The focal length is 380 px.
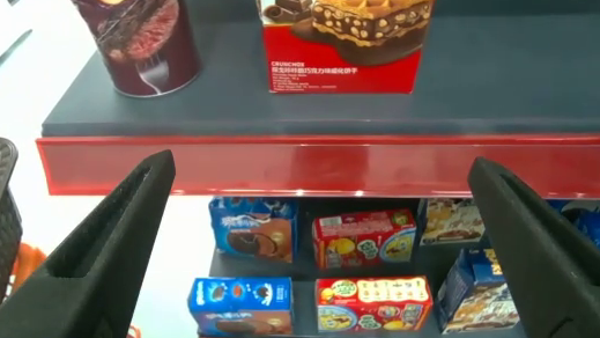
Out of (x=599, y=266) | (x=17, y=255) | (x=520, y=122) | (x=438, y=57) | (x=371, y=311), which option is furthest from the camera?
(x=371, y=311)

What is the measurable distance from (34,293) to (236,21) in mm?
299

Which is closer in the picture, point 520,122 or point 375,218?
point 520,122

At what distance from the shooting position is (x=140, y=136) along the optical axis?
243 mm

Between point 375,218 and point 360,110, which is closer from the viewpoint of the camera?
point 360,110

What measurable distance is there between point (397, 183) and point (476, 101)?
7.4 centimetres

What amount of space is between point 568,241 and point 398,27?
0.547 ft

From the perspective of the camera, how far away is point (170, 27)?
0.784 ft

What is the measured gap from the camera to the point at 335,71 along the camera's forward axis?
24.5 centimetres

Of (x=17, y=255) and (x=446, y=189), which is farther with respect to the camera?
(x=17, y=255)

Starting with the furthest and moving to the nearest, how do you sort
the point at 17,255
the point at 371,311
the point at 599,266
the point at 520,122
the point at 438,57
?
the point at 371,311, the point at 17,255, the point at 438,57, the point at 520,122, the point at 599,266

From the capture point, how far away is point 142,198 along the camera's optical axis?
99mm

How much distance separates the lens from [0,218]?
0.301 metres

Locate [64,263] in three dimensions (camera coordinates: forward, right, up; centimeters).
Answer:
(7.8, -5.0, -2.0)

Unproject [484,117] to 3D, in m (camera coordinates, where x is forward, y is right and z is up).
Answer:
(0.236, 0.114, 0.031)

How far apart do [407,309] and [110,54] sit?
1.474ft

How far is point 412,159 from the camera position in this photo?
0.236 metres

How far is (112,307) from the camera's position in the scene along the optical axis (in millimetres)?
81

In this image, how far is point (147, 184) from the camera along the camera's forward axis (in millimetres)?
103

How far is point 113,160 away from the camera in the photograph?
0.242 metres

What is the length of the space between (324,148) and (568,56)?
19.6 cm

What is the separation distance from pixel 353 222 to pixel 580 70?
360mm

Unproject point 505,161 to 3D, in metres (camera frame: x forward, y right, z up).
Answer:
(0.236, 0.127, 0.004)
